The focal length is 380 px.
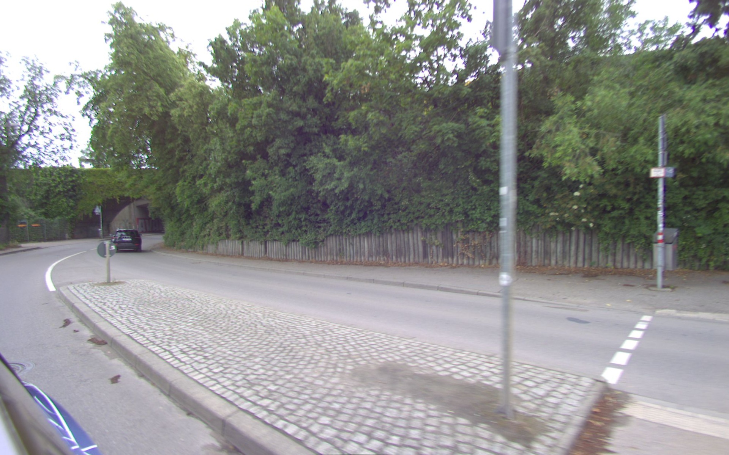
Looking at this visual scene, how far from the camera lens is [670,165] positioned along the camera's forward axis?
26.0 feet

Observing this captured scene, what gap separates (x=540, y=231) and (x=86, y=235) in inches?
2076

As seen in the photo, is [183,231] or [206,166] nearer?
[206,166]

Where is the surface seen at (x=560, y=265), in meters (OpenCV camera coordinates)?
(5.72, 1.10, 10.72)

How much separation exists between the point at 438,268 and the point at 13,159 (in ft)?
100

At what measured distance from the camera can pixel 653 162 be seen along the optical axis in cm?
877

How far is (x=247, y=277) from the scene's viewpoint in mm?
11998

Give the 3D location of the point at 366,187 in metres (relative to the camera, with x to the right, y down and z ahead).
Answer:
(0.26, -1.23, 12.21)

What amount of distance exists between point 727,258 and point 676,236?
2.32m

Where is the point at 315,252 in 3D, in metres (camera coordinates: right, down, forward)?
(-1.75, 1.03, 15.31)

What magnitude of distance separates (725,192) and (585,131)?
11.8 feet

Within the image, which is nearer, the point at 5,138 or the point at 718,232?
the point at 718,232

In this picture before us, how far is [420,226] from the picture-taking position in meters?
12.5

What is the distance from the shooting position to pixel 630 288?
8110 millimetres

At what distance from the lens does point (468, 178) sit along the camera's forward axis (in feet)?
36.7

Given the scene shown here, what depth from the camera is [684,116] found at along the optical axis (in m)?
8.32

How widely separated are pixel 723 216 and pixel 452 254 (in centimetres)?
658

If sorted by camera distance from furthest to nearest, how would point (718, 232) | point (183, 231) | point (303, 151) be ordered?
point (183, 231) → point (303, 151) → point (718, 232)

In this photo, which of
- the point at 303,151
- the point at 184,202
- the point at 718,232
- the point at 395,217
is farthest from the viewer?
the point at 184,202

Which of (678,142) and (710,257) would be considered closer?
(678,142)

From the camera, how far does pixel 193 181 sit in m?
22.3

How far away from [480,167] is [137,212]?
63455 millimetres

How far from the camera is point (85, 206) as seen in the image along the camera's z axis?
4378 cm
